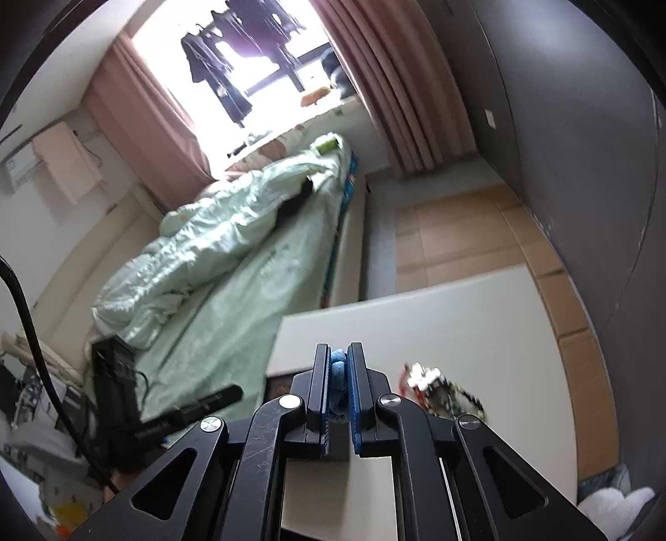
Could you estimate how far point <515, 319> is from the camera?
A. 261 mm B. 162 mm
A
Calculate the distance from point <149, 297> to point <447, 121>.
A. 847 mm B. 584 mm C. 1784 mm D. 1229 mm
C
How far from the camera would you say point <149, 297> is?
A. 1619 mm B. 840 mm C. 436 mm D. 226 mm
B
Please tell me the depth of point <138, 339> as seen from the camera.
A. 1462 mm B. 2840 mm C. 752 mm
C
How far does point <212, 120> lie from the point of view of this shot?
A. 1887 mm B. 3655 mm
A
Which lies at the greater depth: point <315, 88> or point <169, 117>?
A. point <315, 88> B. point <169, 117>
A
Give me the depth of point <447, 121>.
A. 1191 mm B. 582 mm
A
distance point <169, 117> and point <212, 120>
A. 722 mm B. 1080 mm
A
